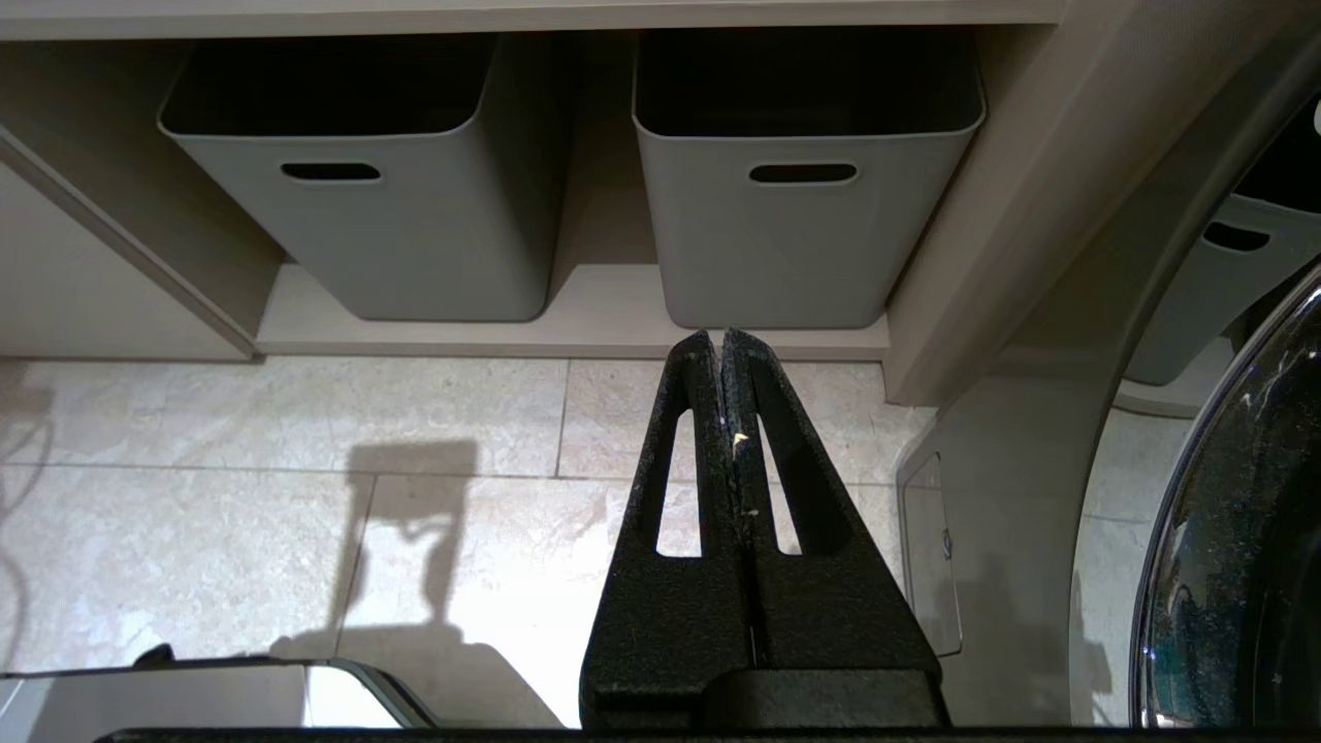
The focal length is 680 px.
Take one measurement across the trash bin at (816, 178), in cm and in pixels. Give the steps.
Physical size ≈ 22.5 cm
Endpoints: (645, 178), (947, 178)
Size in pixels = 947 - 645 = 302 px
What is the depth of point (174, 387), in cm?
77.1
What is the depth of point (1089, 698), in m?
0.317
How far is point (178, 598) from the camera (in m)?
0.666
